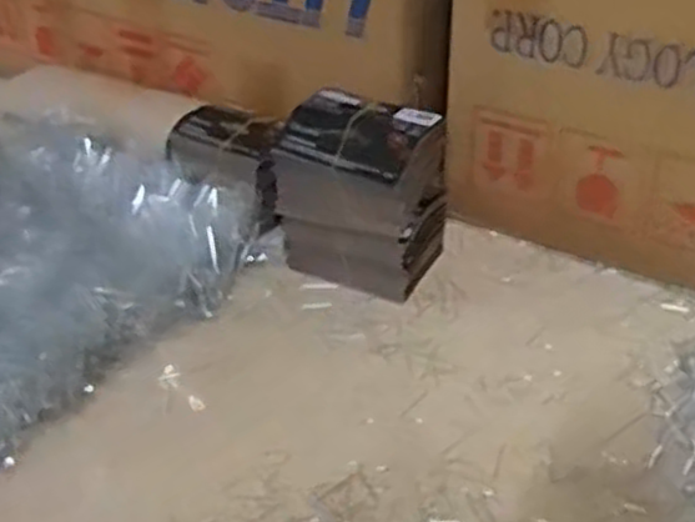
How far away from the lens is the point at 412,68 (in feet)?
2.485

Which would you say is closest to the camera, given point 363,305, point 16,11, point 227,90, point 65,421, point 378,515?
point 378,515

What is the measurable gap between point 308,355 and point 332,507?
13.7cm

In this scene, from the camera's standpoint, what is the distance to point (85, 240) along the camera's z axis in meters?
0.680

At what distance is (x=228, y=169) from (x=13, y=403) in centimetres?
25.7

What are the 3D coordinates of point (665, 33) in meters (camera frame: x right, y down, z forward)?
(0.213, -0.153, 0.626)

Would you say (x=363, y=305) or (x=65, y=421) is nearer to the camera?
(x=65, y=421)

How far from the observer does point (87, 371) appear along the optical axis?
0.601 m

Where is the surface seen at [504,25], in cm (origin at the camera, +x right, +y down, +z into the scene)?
(11.6, -17.3, 67.9)

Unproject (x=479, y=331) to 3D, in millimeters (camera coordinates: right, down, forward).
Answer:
(93, 49, 663)

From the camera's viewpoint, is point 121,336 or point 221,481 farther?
point 121,336

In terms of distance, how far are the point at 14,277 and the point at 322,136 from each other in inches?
9.67

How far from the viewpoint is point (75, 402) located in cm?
59.6

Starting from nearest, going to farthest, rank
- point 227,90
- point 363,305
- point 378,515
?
1. point 378,515
2. point 363,305
3. point 227,90

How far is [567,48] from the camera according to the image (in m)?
0.658

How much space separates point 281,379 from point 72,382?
0.454 feet

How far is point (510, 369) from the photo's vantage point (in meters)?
0.635

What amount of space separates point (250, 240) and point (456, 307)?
6.50 inches

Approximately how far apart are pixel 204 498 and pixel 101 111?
17.19 inches

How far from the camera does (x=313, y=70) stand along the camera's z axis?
79.4cm

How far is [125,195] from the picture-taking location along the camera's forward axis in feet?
2.383

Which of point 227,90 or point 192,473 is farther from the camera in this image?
point 227,90

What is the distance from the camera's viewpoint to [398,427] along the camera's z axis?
58.7 cm
